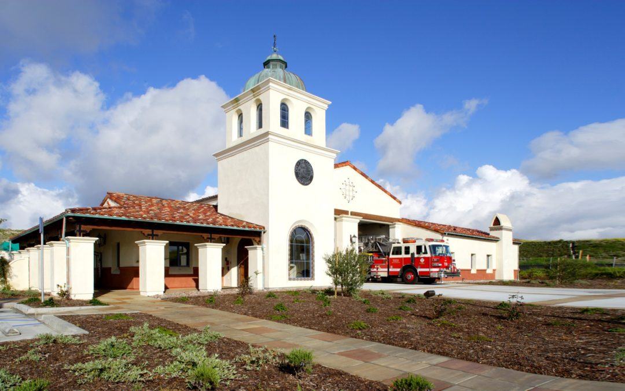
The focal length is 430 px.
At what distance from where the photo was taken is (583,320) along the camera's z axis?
10.4m

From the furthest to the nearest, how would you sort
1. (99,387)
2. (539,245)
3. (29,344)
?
(539,245) → (29,344) → (99,387)

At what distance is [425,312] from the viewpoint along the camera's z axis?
40.3 ft

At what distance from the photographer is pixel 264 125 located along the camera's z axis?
21.4 metres

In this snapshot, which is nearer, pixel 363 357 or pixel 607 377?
pixel 607 377

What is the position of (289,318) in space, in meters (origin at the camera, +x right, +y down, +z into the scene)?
(-0.62, 3.24, 11.28)

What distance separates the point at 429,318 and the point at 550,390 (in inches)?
231

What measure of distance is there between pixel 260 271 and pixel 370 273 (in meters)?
10.6

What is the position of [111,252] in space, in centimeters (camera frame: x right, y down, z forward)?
(-1092, 309, 2339)

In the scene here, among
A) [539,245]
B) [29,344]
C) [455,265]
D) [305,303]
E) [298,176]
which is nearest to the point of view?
[29,344]

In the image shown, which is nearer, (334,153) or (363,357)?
(363,357)

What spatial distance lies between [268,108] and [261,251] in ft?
23.1

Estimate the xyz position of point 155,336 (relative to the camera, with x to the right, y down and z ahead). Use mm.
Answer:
(-2742, 2474, 7523)

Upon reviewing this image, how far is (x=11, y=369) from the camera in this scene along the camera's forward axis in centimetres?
554

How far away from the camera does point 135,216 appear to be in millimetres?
16938

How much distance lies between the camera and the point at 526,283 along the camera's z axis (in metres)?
27.5

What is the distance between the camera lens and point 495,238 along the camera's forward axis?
3588cm

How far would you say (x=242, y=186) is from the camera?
73.0 ft

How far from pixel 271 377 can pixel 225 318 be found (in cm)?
604

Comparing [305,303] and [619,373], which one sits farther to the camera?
[305,303]

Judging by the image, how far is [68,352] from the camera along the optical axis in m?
6.52

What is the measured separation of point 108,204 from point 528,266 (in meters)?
41.3

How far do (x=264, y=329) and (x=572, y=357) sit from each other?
19.8 feet
